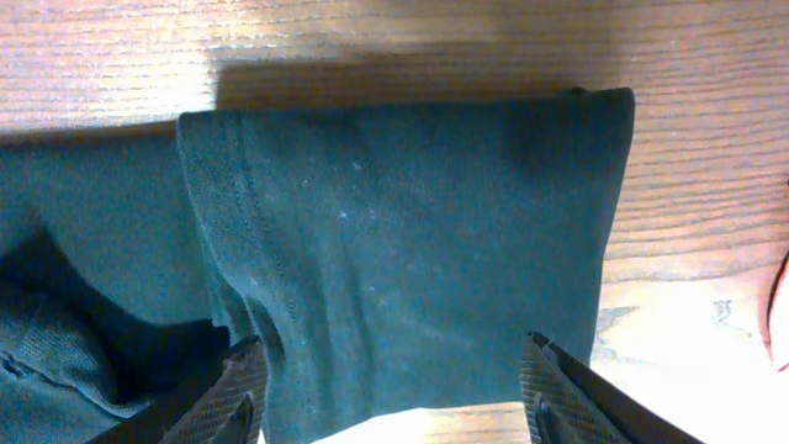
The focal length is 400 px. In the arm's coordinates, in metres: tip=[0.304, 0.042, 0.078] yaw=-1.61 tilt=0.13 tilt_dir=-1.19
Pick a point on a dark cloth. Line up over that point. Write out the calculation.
Dark cloth: at (398, 238)
Going straight down, the gripper lands at: (373, 256)
Error right in the picture ≈ 0.009 m
Error up in the picture ≈ 0.007 m
Picture right, in the arm's axes = (cos(yaw), sin(yaw)) = (cos(-1.61), sin(-1.61)) = (-0.039, -0.999)
Picture up, in the arm's axes = (-sin(yaw), cos(yaw)) = (0.999, -0.039)
Move = error right · picture right + error up · picture up = 0.009 · (-0.039, -0.999) + 0.007 · (0.999, -0.039) = (0.007, -0.009) m
Target = tip + move = (0.304, 0.042) + (0.007, -0.009) = (0.311, 0.033) m
Distance to move = √(0.007² + (-0.009)²) = 0.011 m
Lined up before the move (within 0.02 m)? 0.011 < 0.02, so yes
